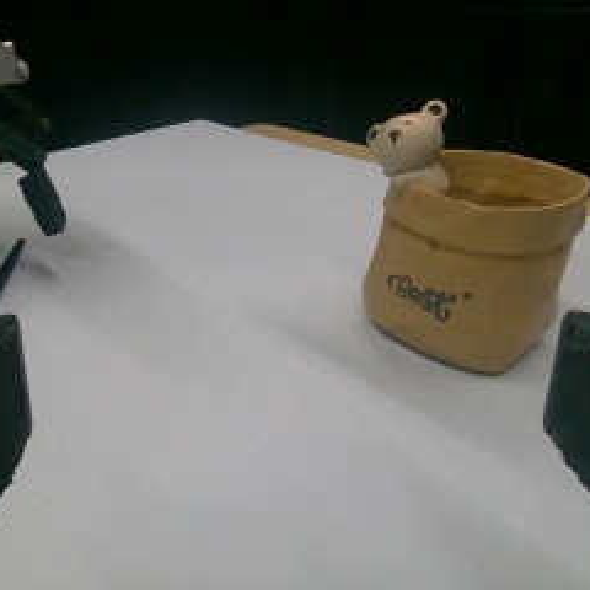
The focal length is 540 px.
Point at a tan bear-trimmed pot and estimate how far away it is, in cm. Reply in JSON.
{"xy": [460, 288], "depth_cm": 21.6}
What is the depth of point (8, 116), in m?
0.31
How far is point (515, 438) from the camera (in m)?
0.20
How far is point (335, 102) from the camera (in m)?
1.54
